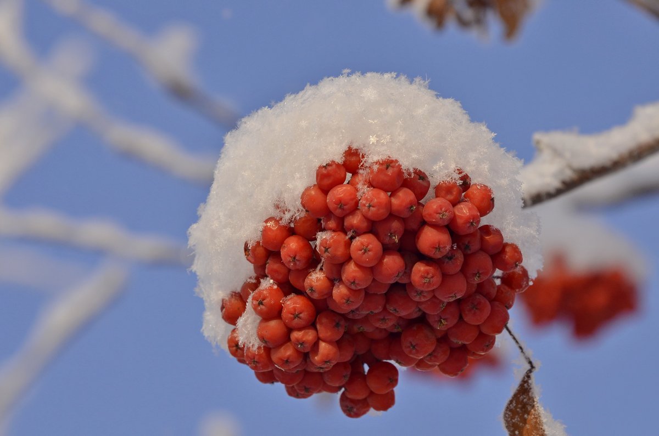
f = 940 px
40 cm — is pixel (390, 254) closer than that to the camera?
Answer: yes
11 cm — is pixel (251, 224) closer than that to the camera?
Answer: no
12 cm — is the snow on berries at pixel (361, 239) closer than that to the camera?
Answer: no
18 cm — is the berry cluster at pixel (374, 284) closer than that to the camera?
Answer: no
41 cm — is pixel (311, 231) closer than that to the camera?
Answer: yes
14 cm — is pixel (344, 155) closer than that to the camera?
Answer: no
